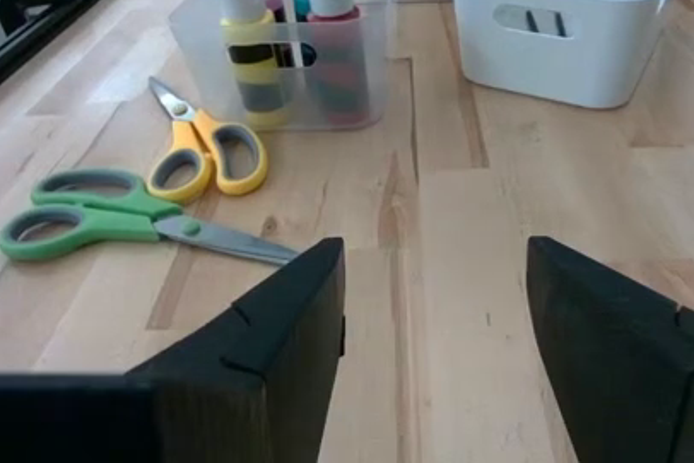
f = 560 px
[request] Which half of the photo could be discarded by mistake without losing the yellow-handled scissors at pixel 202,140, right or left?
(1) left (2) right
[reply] (2) right
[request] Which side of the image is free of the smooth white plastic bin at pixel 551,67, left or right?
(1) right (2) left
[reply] (2) left
